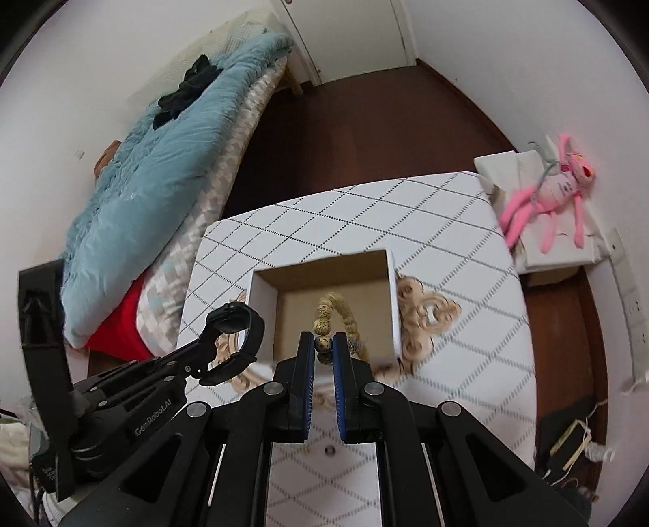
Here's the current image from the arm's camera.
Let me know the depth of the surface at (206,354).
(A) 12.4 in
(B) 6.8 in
(B)
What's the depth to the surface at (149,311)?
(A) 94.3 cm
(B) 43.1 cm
(B)
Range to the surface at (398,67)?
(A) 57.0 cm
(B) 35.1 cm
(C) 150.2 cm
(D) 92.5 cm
(C)
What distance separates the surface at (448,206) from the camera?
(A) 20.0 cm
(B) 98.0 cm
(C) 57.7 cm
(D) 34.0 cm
(D)
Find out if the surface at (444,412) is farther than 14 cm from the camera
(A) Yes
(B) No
(B)
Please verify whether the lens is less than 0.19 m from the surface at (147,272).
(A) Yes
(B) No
(B)
